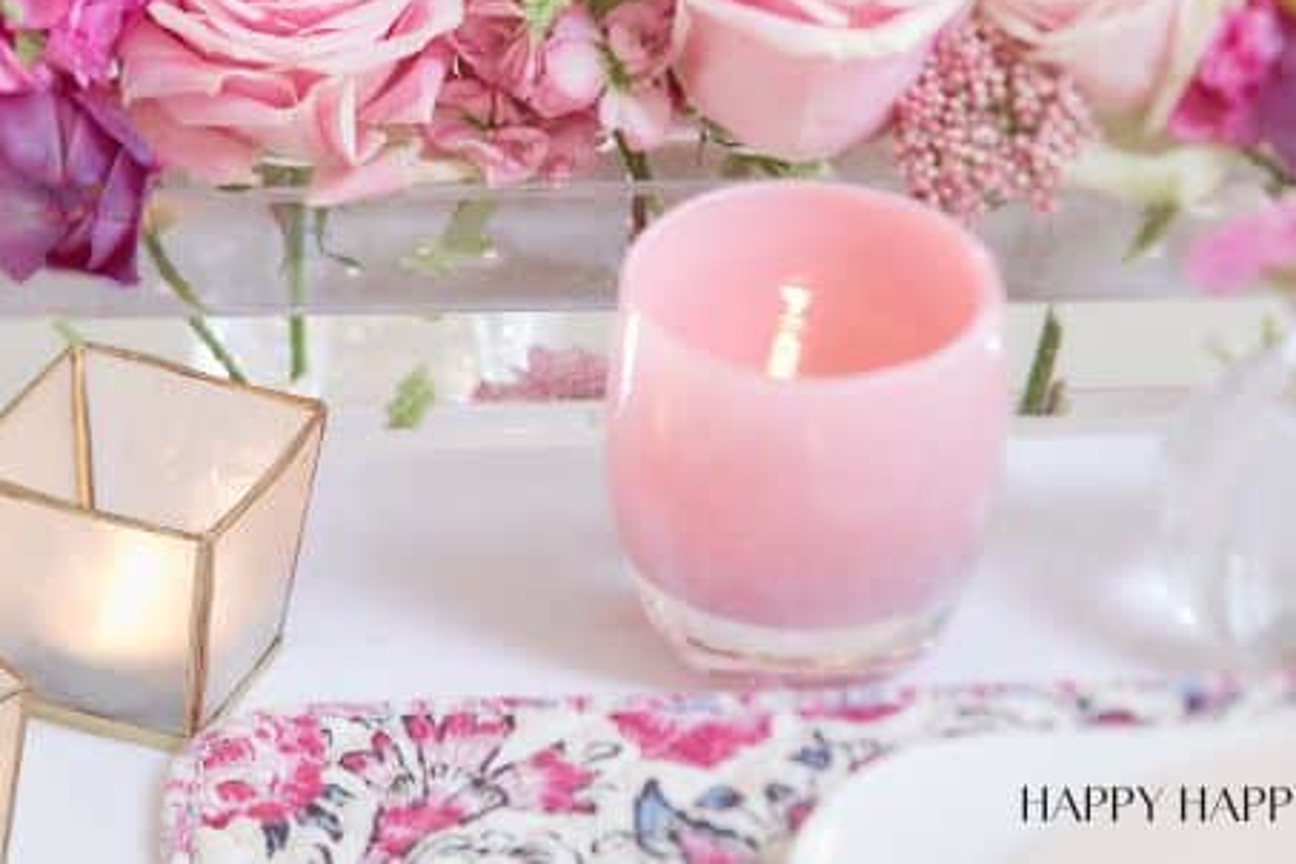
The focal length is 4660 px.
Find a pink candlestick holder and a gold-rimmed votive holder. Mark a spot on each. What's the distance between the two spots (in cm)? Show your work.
Pink candlestick holder: pixel (808, 424), depth ≈ 97.3 cm
Gold-rimmed votive holder: pixel (138, 536), depth ≈ 101.1 cm
Difference across the image ≈ 14.6 cm
Depth difference = 101.1 − 97.3 = 3.8 cm
Total distance = √(difference across the image² + depth difference²) = √(14.6² + 3.8²) = 15.1 cm
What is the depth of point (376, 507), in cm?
109.6
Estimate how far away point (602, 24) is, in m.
1.059
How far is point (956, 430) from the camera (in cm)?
98.5
